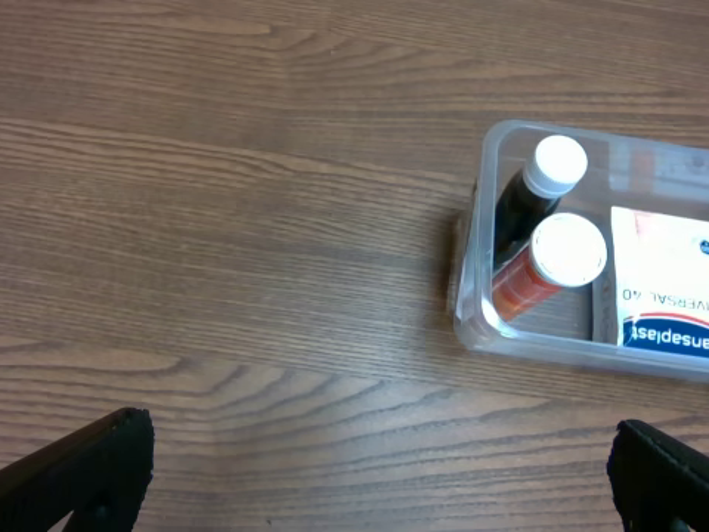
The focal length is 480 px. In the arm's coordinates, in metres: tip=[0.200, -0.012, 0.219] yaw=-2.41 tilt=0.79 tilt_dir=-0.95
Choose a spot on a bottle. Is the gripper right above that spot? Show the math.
Bottle: at (550, 175)
Spot straight below the gripper: (337, 431)
Error right in the picture ≈ 0.105 m
Error up in the picture ≈ 0.130 m
Picture right, in the arm's axes = (cos(yaw), sin(yaw)) = (cos(-2.41), sin(-2.41)) = (-0.744, -0.668)
Picture up, in the arm's axes = (-sin(yaw), cos(yaw)) = (0.668, -0.744)
Move = error right × picture right + error up × picture up = 0.105 × (-0.744, -0.668) + 0.130 × (0.668, -0.744) = (0.009, -0.167) m
Target = tip + move = (0.200, -0.012) + (0.009, -0.167) = (0.209, -0.179) m
Length of the move = √(0.009² + (-0.167)²) = 0.167 m
Lined up (within 0.02 m)? 0.167 ≥ 0.02, so no
